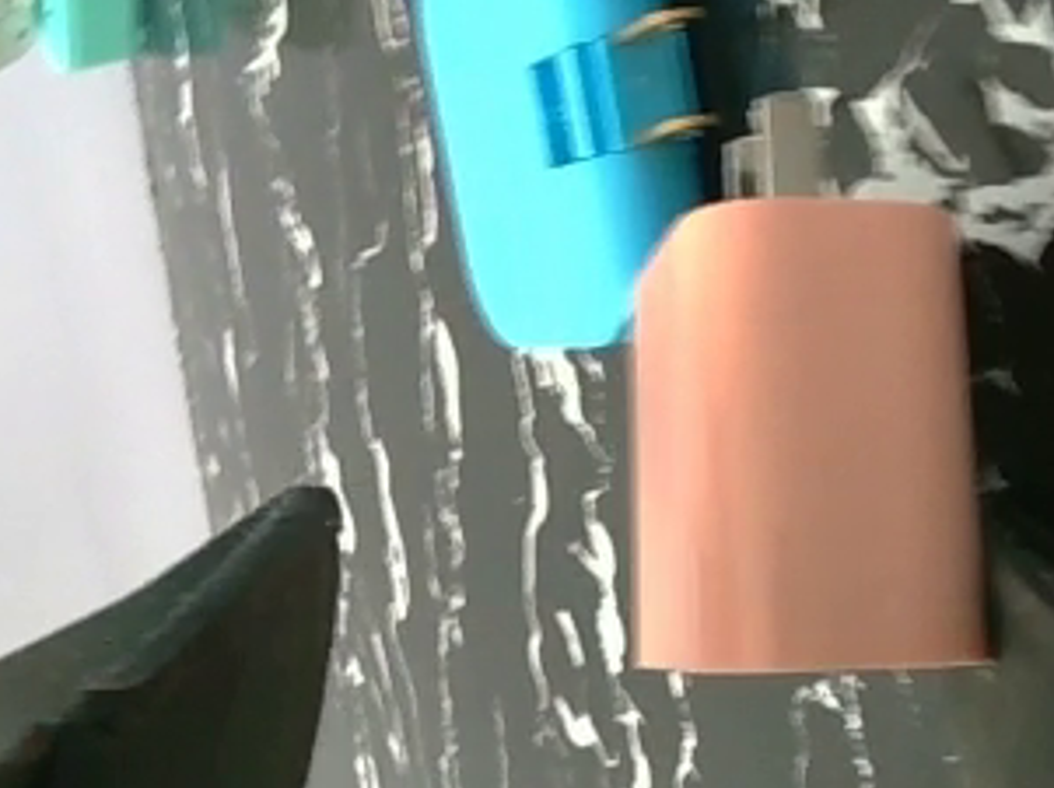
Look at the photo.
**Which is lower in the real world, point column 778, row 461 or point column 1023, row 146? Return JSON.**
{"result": "point column 1023, row 146"}

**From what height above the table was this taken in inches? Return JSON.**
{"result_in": 3.7}

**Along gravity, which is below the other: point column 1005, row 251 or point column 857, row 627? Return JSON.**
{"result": "point column 1005, row 251"}

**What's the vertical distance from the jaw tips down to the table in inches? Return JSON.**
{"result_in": 1.3}

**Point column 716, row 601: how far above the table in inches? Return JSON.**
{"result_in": 1.6}

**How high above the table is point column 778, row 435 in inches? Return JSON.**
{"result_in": 1.3}

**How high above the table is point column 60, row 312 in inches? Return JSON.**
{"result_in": 1.6}

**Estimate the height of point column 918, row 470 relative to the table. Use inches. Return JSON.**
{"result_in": 0.9}

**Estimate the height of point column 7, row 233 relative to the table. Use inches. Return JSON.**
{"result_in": 2.2}

